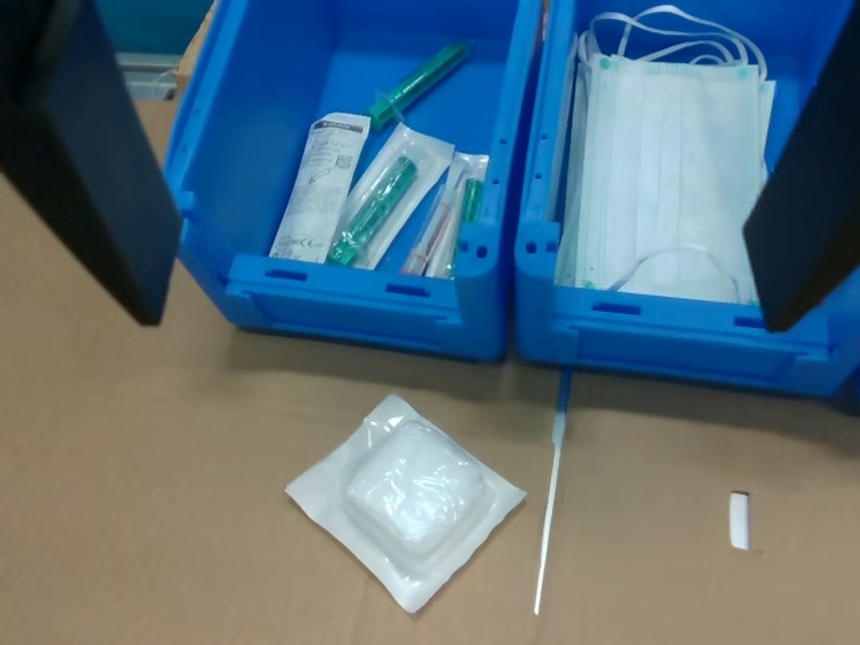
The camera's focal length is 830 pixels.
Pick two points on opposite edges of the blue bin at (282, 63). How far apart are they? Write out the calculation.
Physical span ≈ 15.4 cm
Edges: (171, 140), (521, 181)
Span in the image = √((521 - 171)² + (181 - 140)²) = 352 px
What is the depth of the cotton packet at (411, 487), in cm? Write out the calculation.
Physical span ≈ 6.5 cm
Edges: (351, 550), (454, 444)
Span in the image = √((454 - 351)² + (550 - 444)²) = 148 px
Distance from the camera = focal length × physical span / span in the image = 830 × 6.5 / 148 = 36.5 cm
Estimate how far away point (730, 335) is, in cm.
36.2
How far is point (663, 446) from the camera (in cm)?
39.5
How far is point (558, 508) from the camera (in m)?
0.380
